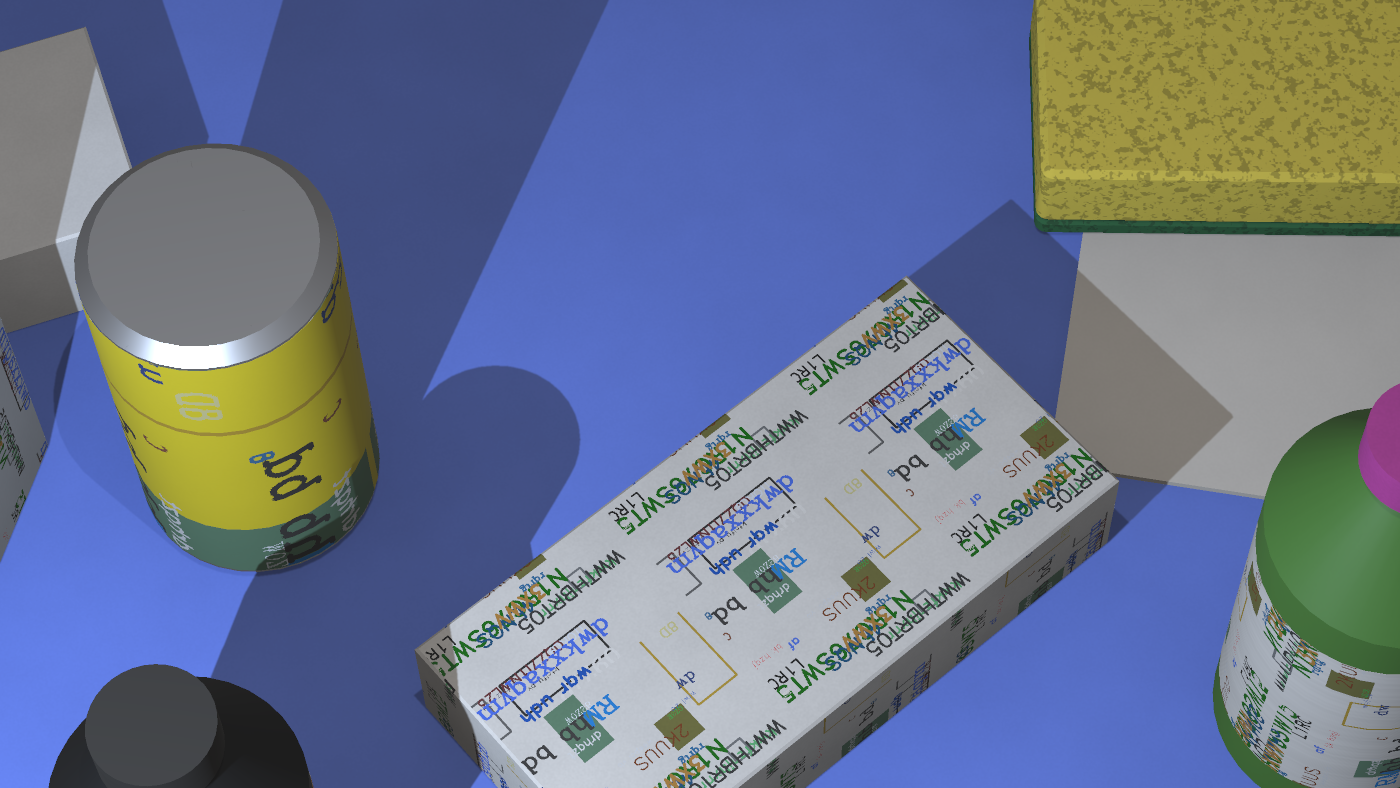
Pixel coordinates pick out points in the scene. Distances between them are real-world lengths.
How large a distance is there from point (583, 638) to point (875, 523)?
0.084 metres

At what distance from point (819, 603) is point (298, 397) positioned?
0.146m

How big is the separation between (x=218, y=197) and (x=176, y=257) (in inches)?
0.78

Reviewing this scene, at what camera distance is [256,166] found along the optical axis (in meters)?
0.885

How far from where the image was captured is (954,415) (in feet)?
3.094

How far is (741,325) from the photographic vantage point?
3.287 feet

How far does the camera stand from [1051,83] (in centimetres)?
100.0

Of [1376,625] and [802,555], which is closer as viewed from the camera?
[1376,625]

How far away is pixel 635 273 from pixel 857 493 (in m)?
0.117

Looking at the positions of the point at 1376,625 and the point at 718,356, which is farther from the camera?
the point at 718,356

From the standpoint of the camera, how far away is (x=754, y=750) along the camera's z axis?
2.942 feet

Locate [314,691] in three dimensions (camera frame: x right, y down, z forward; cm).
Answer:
(-10.4, 8.1, 94.8)

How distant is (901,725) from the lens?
3.089ft

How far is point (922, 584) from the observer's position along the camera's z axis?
0.919 metres

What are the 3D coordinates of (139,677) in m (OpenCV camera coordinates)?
(-0.128, 0.065, 0.798)

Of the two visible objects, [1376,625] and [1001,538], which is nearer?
[1376,625]

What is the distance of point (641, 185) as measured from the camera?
102.5 centimetres

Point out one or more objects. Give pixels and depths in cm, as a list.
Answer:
- box (779, 573): 92.1 cm
